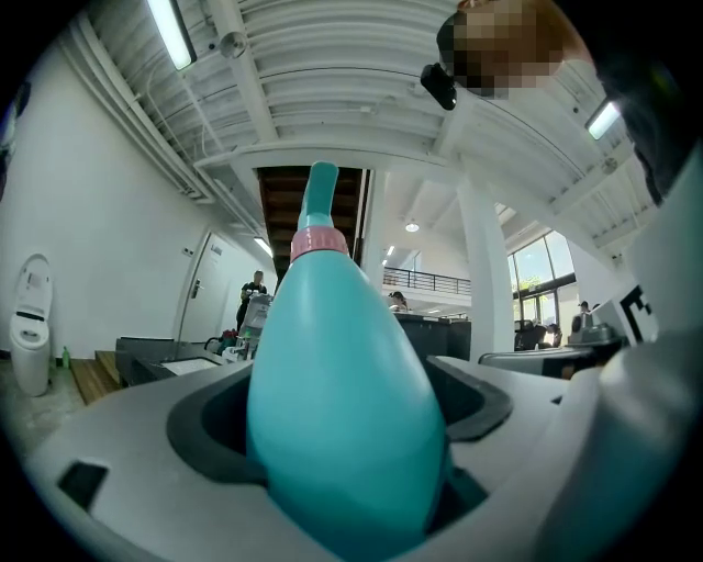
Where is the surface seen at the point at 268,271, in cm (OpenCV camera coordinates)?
(-247.4, -23.9, 459.3)

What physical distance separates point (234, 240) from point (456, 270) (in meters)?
8.401

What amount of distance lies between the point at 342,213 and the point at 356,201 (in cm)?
30.2

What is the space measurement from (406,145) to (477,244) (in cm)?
113.7

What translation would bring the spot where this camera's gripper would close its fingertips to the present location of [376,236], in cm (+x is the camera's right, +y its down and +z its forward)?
(18.0, -39.3, 115.9)

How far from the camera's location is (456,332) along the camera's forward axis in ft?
4.446

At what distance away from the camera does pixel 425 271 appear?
6.902m

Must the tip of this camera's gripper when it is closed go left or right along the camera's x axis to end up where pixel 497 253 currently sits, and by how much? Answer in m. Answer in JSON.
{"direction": "right", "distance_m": 1.088}

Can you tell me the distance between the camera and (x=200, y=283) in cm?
234.5

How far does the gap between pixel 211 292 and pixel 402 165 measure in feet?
12.100

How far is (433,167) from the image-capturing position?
131.7cm

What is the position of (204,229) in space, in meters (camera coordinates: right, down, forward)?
(-2.589, -0.877, 2.282)

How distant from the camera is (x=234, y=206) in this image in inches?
87.19

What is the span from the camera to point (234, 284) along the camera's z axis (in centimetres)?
331.4

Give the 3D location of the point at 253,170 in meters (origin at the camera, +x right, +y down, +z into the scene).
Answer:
(-1.164, -1.286, 1.571)

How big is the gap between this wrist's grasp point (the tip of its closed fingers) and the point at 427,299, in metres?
7.363

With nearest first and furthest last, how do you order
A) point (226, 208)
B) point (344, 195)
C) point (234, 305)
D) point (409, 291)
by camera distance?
1. point (344, 195)
2. point (226, 208)
3. point (234, 305)
4. point (409, 291)

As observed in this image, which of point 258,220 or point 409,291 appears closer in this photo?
point 258,220

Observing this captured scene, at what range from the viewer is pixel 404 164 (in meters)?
1.357

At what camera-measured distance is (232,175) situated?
72.30 inches

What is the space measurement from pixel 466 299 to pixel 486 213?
724.7 centimetres

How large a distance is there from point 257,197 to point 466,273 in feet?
27.902

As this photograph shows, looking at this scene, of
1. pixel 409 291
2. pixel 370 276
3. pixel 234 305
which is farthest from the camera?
pixel 409 291

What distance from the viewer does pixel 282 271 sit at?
9.193 feet

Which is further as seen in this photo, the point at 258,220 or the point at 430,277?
the point at 430,277

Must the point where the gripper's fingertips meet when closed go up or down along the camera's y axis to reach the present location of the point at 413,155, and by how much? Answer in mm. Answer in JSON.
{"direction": "up", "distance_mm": 1188}

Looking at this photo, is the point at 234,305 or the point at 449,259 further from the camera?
the point at 449,259
